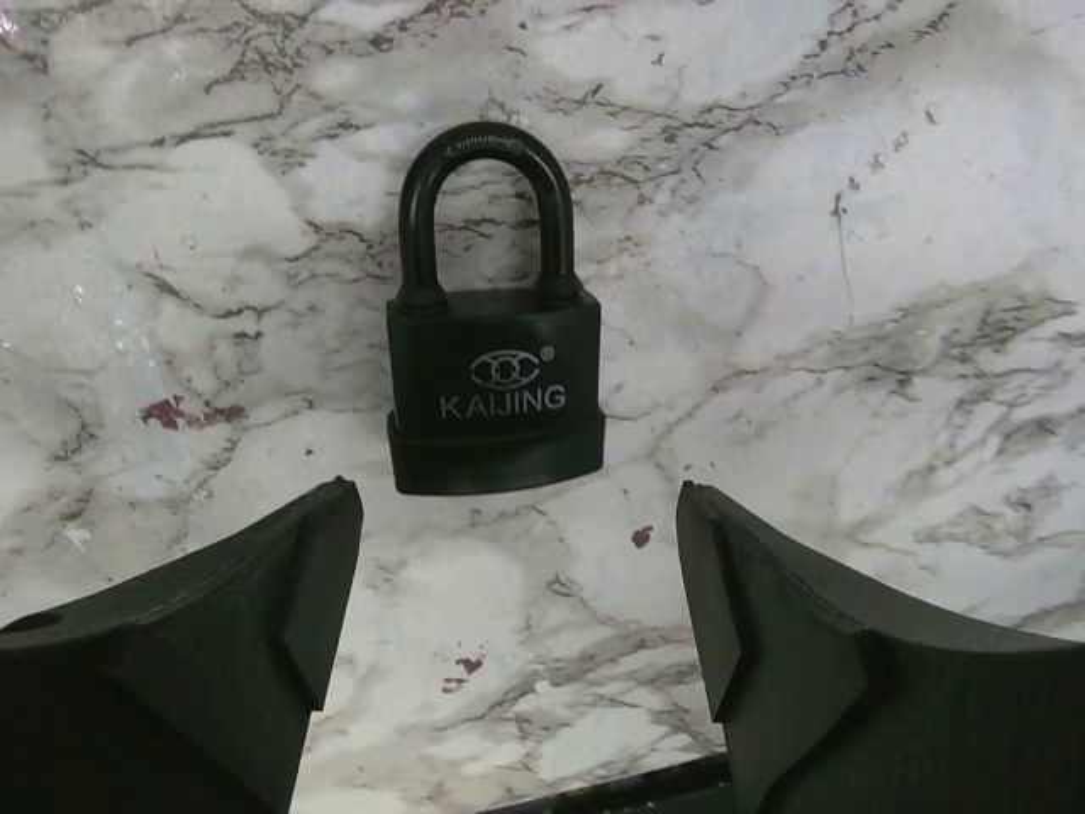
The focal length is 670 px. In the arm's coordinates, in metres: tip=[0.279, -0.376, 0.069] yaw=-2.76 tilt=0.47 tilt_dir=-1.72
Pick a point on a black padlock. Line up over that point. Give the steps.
Black padlock: pixel (495, 368)
Going straight down, the gripper lands at: (499, 450)
Gap right in the image: about 0.000 m
Gap up in the image: about 0.022 m
Image right, in the arm's axes = (cos(yaw), sin(yaw)) = (cos(-2.76), sin(-2.76)) = (-0.928, -0.372)
Image up, in the arm's axes = (-sin(yaw), cos(yaw)) = (0.372, -0.928)
Move = gap right * image right + gap up * image up = 0.000 * (-0.928, -0.372) + 0.022 * (0.372, -0.928) = (0.008, -0.020) m
Goal = tip + move = (0.279, -0.376) + (0.008, -0.020) = (0.287, -0.396) m
Length of the move = sqrt(0.008^2 + (-0.020)^2) = 0.022 m
Lined up to begin with (within 0.02 m)? 0.022 >= 0.02, so no
